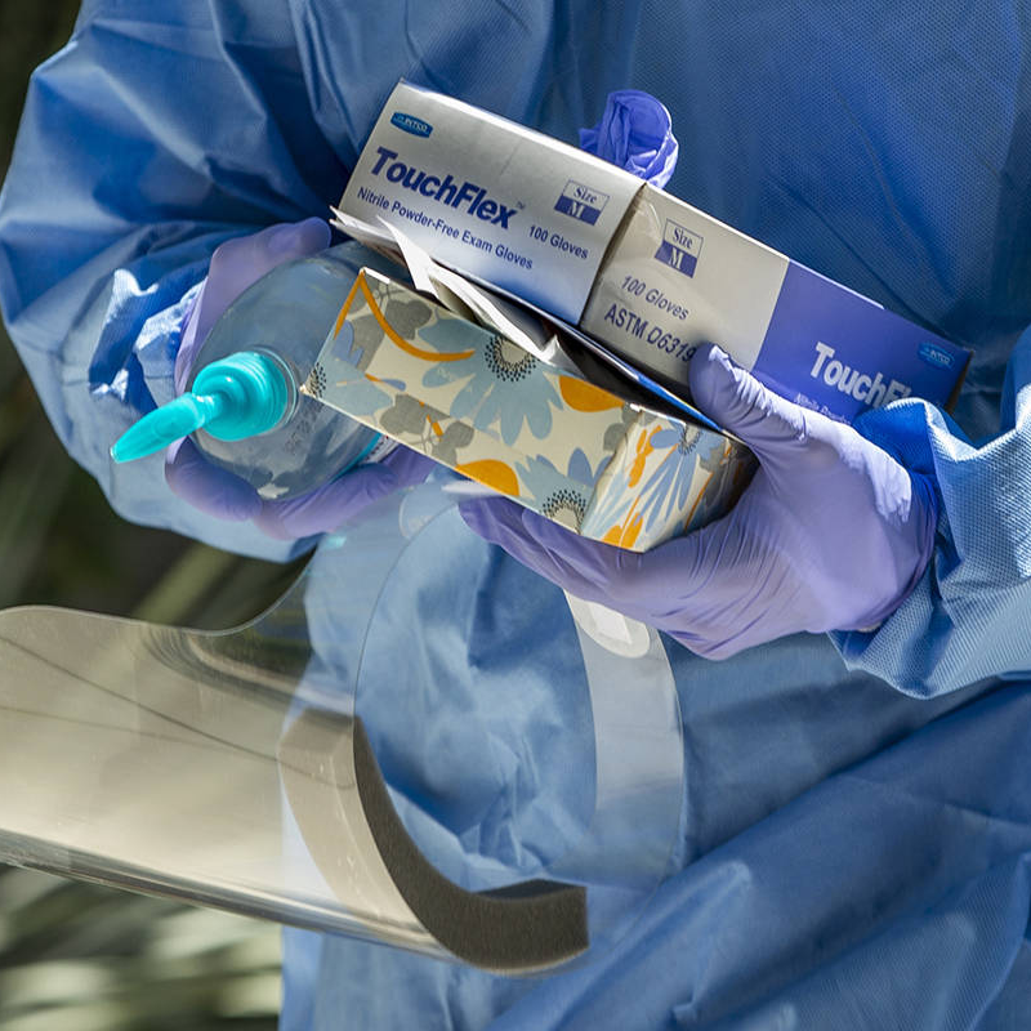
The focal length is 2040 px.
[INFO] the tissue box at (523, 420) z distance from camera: 83.9 centimeters
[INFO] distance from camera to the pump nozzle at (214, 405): 81.9 centimeters
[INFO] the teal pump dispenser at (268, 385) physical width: 9.2 centimeters
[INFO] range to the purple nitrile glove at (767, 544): 99.3 centimeters
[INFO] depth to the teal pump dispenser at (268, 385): 83.5 centimeters
